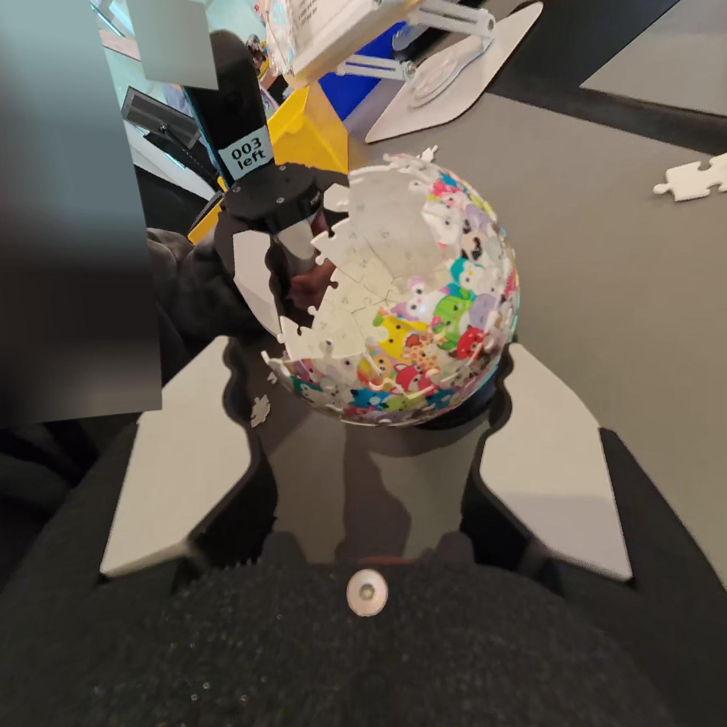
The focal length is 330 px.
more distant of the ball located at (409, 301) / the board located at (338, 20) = board
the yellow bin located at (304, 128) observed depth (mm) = 445
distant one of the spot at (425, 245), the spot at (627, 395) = spot at (627, 395)
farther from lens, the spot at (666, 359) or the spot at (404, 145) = spot at (404, 145)
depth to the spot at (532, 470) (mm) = 72
